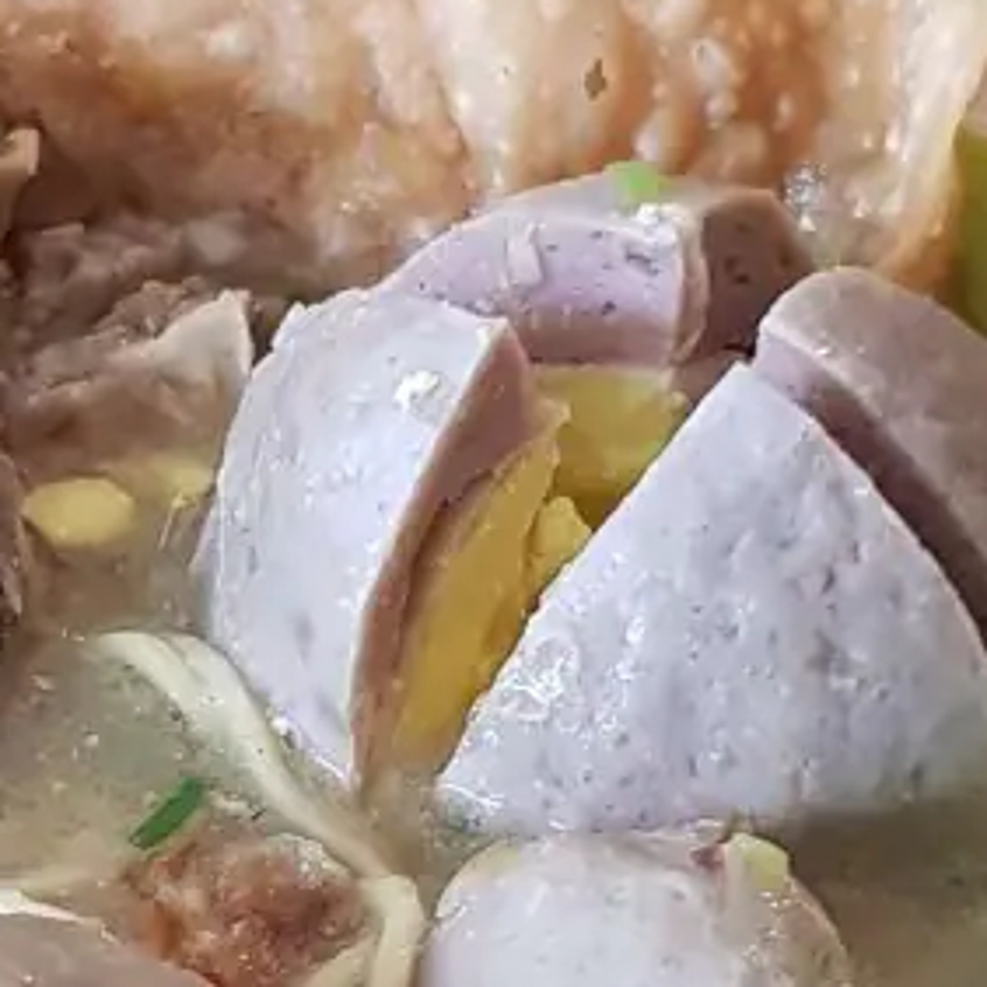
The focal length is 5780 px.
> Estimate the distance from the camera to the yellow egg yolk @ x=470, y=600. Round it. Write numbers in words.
fifty-one centimetres
